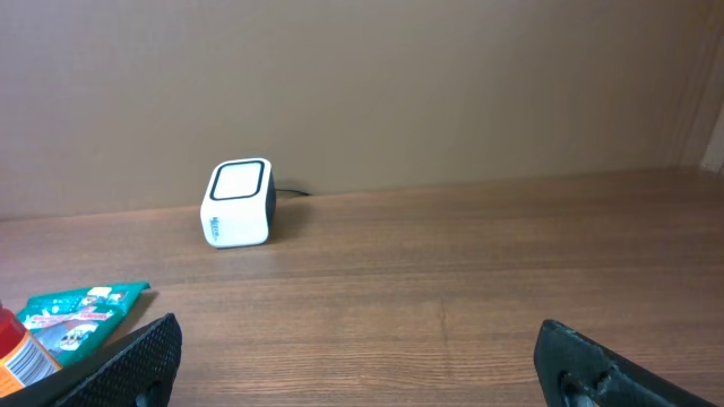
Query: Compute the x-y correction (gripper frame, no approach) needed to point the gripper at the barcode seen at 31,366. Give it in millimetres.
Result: Left by 190 millimetres; down by 103 millimetres.
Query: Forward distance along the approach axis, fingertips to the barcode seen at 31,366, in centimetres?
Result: 7.9 centimetres.
